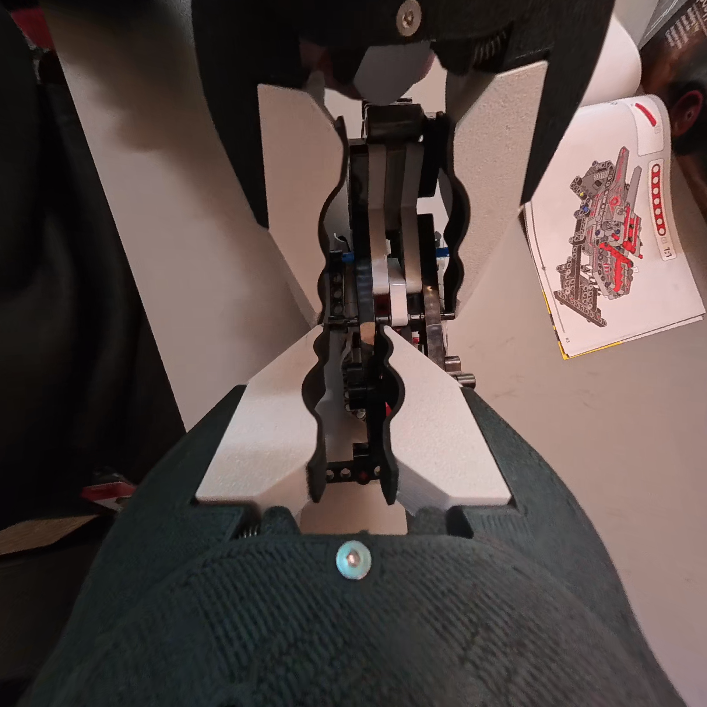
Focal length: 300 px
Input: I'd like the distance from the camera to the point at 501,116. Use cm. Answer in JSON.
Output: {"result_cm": 8.8}
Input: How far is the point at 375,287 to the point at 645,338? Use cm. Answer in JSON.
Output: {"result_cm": 23.9}
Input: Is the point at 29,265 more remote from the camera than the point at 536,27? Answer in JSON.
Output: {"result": true}
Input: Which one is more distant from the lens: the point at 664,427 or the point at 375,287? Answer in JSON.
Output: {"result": "point at 664,427"}
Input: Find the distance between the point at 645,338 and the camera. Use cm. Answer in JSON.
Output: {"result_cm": 23.5}
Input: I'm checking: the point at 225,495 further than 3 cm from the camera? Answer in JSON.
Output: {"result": true}
